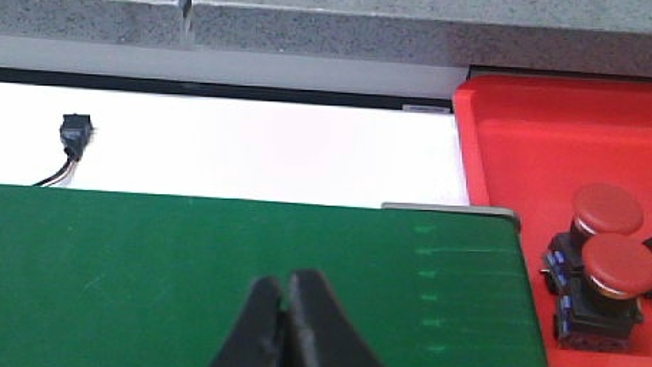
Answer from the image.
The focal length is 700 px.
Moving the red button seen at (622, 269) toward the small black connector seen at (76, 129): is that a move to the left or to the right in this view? left
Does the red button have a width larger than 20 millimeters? yes
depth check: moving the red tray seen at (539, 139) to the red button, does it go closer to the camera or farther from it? closer
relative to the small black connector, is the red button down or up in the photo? down
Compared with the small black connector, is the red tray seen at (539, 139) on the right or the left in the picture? right
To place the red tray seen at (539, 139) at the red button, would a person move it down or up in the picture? down
